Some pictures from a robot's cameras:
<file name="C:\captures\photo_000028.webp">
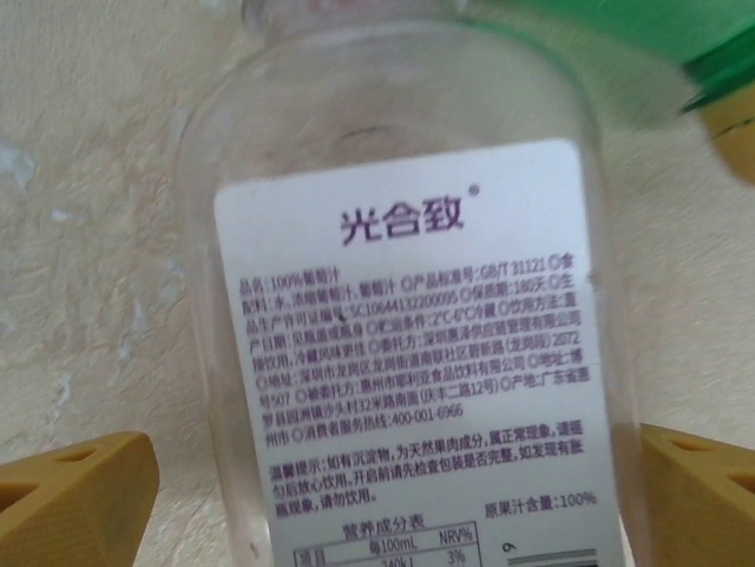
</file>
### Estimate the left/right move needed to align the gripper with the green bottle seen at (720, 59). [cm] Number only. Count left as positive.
-5.3

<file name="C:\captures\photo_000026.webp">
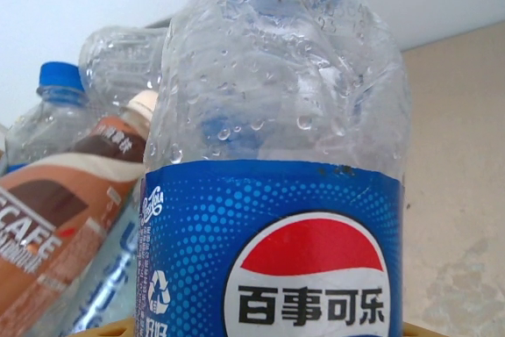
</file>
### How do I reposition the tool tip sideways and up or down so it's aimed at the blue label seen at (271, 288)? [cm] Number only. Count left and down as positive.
[-0.2, -3.7]

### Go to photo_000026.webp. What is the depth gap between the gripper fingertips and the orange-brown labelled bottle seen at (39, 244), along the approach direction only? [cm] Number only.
5.4

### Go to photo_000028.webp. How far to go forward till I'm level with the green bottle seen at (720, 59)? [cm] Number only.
1.0

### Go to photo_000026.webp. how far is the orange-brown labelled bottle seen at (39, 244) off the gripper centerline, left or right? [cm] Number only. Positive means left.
9.4

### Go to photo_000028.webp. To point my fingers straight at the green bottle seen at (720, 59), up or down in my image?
up

